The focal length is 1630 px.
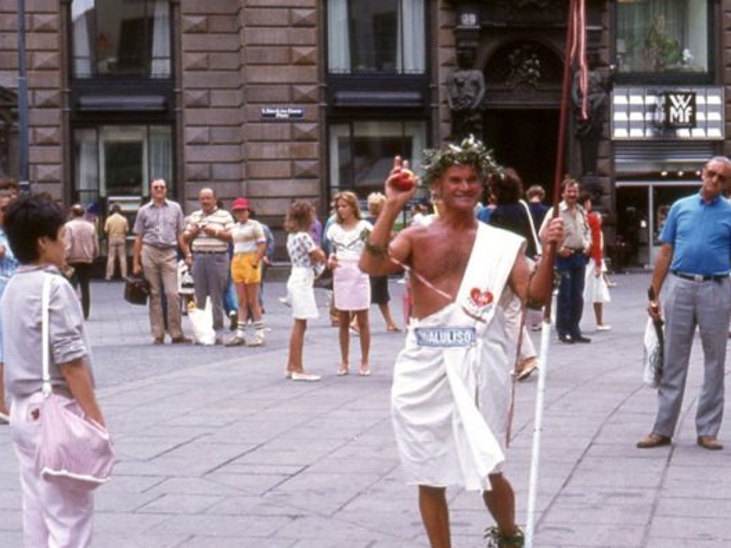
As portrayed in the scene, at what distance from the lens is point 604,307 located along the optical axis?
24.7 m

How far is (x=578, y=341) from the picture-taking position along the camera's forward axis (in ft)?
60.5

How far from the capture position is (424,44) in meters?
34.7

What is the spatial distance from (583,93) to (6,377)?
7.49 ft

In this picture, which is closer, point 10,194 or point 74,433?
point 74,433

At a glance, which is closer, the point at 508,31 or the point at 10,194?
the point at 10,194

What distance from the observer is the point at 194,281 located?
66.0 ft

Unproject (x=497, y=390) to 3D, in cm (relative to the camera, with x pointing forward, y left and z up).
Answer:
(641, -52, -46)

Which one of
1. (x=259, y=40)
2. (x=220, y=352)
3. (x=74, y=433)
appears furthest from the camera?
(x=259, y=40)

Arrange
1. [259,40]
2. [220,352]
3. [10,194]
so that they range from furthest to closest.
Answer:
1. [259,40]
2. [220,352]
3. [10,194]

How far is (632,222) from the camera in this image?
35.6 metres

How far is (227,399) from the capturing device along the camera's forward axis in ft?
43.8

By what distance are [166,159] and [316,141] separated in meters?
3.24

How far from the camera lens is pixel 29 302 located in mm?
5707

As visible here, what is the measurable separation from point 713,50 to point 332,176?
8.93 m

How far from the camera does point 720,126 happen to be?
3566 centimetres

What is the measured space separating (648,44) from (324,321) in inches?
618

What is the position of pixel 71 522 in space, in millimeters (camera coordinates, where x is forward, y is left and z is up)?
(5667, 1022, -863)

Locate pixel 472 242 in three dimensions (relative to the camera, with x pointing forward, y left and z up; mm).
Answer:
(6510, -428, 124)

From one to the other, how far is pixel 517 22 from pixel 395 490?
26592 mm

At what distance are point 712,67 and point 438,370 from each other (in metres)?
30.9

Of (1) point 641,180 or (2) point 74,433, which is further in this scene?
(1) point 641,180

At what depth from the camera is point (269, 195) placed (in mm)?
33684
